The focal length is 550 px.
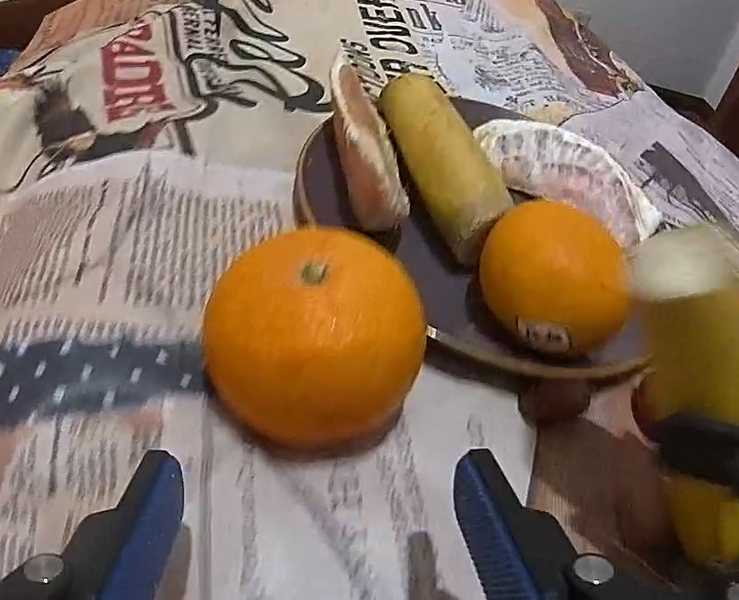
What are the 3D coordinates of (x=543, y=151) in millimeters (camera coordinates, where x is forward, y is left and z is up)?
(284, -96, 82)

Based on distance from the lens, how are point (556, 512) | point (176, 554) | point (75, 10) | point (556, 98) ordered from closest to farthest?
1. point (176, 554)
2. point (556, 512)
3. point (556, 98)
4. point (75, 10)

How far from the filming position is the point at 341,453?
168mm

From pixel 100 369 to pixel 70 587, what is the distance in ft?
0.35

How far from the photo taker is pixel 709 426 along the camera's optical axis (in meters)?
0.12

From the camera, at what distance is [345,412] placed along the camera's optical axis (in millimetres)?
149

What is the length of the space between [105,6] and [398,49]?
1.052 feet

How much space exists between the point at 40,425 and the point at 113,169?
0.408ft

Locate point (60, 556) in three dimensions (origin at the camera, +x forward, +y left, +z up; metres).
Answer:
(0.071, 0.049, -0.041)

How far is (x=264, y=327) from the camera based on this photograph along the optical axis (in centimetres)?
14.2

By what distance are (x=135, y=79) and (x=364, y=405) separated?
256 millimetres

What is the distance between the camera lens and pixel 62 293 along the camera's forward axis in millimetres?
176

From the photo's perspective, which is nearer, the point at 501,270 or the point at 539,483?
the point at 539,483

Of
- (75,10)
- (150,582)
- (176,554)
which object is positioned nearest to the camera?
(150,582)

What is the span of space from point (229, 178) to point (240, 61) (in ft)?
0.53

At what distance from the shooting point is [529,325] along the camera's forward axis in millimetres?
187

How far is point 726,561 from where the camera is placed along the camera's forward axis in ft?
0.47

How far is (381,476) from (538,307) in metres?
0.08

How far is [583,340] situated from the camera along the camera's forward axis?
0.19m

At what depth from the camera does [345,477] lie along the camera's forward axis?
163mm

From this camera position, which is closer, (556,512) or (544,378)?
(556,512)

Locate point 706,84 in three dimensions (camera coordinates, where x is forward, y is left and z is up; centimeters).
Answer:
(200.7, -153.7, 97.6)

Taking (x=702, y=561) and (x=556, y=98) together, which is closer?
(x=702, y=561)
